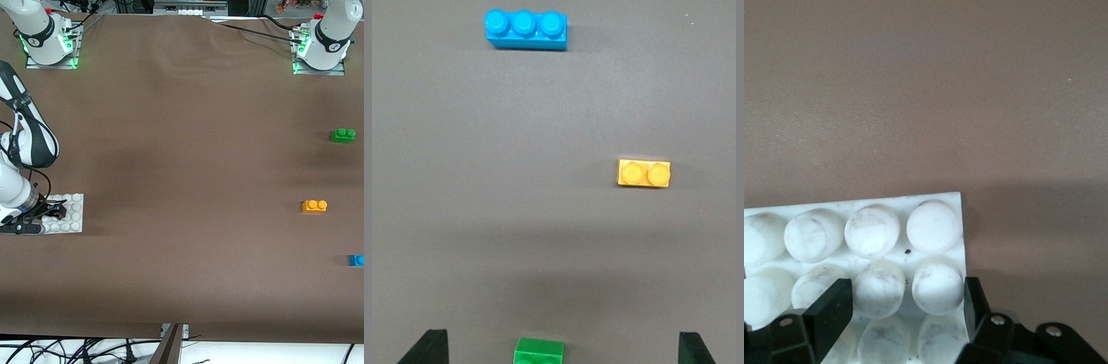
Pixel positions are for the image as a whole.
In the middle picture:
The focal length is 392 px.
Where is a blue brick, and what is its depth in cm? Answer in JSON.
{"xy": [524, 30], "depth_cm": 45.1}
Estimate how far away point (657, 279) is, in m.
0.534
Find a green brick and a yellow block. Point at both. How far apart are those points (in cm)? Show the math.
Green brick: pixel (539, 359), depth ≈ 50.0 cm
Yellow block: pixel (646, 173), depth ≈ 47.5 cm
Difference across the image ≈ 27.2 cm
Depth difference = 50.0 - 47.5 = 2.5 cm
Distance = sqrt(difference across the image^2 + depth difference^2) = sqrt(27.2^2 + 2.5^2) = 27.3 cm
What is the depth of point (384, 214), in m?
0.515
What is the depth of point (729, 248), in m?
0.531
